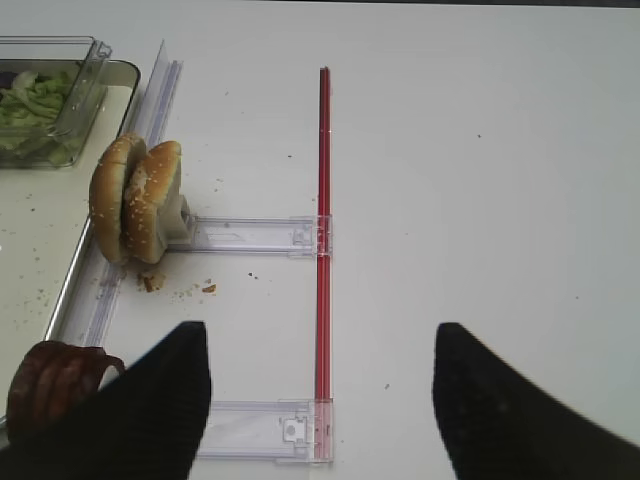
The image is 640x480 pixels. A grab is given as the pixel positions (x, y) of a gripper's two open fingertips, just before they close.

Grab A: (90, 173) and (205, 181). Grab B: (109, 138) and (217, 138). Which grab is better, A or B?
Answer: A

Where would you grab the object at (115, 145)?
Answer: [[84, 186], [197, 189]]

